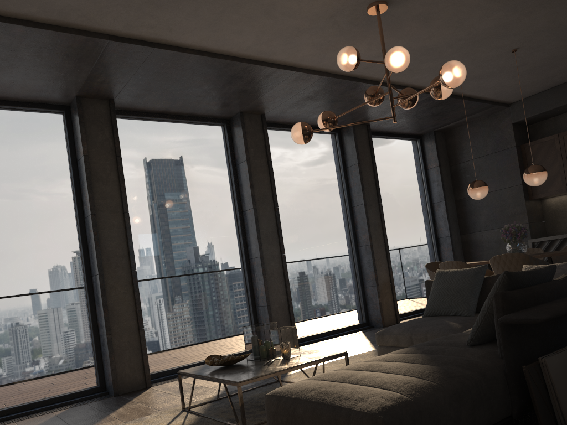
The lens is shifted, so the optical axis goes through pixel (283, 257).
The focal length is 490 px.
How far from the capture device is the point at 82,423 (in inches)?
152

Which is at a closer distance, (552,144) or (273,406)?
(273,406)

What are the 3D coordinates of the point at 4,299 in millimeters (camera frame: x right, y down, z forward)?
(-2610, 392, 4579)

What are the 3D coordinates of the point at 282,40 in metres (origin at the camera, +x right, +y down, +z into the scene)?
(-0.01, -1.98, 4.46)

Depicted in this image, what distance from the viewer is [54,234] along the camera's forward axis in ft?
16.1

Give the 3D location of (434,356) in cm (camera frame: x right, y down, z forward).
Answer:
(80, 53, 259)

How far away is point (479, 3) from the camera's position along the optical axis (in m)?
4.30

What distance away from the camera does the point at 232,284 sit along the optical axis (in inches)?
236

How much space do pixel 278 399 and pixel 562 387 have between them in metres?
1.35

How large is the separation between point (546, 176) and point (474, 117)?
2861mm

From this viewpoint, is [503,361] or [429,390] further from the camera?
[503,361]

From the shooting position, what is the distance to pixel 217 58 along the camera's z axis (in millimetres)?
4533

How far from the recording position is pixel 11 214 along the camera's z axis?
4.69m

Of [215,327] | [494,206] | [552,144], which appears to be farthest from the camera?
[494,206]

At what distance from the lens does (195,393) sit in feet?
14.4

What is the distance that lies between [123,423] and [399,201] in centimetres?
576

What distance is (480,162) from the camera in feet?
26.2

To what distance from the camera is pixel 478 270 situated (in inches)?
165

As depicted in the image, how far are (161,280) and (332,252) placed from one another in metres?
2.60

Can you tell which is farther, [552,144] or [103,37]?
[552,144]

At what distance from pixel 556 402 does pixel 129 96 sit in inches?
183

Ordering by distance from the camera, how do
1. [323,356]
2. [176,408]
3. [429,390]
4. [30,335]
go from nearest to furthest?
[429,390]
[323,356]
[176,408]
[30,335]

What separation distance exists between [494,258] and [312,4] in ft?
9.77
